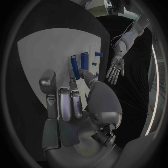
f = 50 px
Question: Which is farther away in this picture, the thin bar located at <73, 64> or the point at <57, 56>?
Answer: The thin bar located at <73, 64>

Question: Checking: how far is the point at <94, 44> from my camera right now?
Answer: 22.1cm

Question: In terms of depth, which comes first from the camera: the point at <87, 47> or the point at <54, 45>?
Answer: The point at <54, 45>

